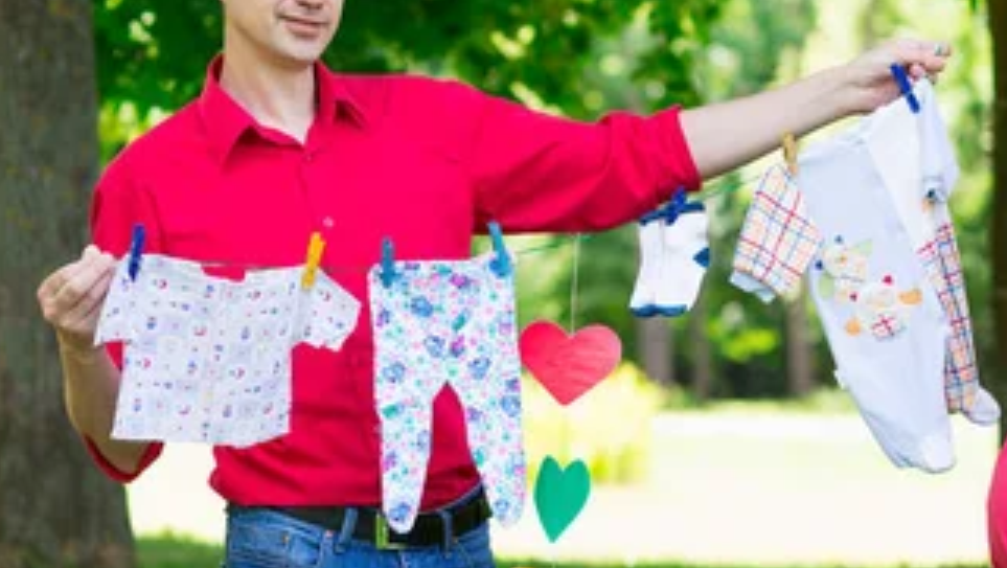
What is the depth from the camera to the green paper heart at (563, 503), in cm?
419.5
